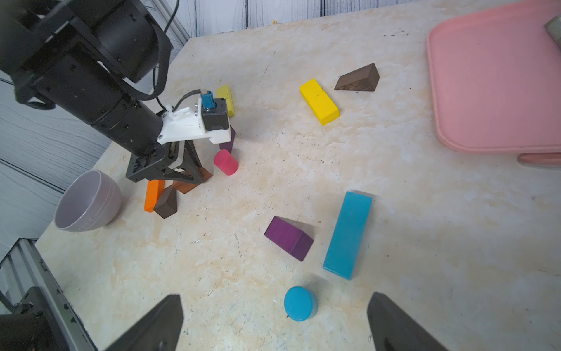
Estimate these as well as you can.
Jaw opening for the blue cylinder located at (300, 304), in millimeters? roughly 33 millimeters
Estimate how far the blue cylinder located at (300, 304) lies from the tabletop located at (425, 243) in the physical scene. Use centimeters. roughly 13.9 centimeters
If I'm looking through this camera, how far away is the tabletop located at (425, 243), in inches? roughly 7.9 inches
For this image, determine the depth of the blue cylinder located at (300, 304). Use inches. roughly 7.6 inches
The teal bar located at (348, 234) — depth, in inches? roughly 8.6 inches
